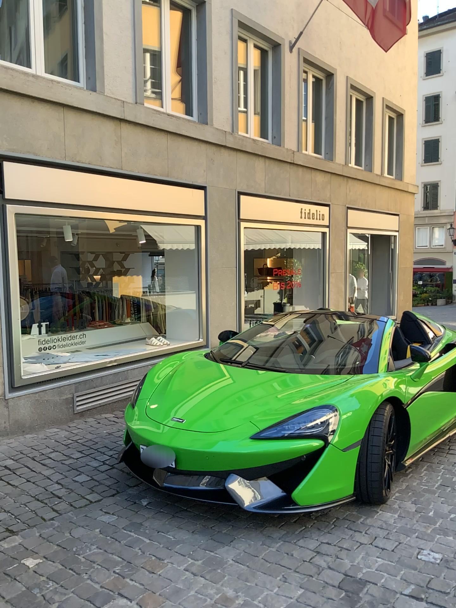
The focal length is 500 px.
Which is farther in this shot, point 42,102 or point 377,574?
point 42,102

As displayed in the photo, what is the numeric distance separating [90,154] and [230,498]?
3.38 meters

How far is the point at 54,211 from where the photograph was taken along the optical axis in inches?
179

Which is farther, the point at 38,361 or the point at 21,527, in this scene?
the point at 38,361

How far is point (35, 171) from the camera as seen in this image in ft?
14.3

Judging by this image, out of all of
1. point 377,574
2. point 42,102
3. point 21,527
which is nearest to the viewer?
point 377,574

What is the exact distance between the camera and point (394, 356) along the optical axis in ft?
14.6

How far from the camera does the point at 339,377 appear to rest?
3393 mm

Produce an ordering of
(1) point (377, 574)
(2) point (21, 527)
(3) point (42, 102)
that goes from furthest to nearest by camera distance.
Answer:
(3) point (42, 102)
(2) point (21, 527)
(1) point (377, 574)

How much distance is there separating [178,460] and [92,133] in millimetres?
3227

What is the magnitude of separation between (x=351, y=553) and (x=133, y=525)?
122 centimetres

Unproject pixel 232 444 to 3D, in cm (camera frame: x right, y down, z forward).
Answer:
(3, 82, 282)

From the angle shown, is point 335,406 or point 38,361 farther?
point 38,361

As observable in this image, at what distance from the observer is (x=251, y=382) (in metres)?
3.37

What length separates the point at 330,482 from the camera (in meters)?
2.84

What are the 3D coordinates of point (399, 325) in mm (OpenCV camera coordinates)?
(1500, 245, 4398)

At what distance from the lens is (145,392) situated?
370 centimetres

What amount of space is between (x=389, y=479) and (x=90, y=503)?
79.1 inches

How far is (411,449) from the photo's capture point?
3.75 meters

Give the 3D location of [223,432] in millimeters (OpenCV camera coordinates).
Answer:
(-22, 781, 2918)

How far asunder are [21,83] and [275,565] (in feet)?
13.4

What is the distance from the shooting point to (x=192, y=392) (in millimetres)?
3404

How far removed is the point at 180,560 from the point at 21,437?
7.68 feet
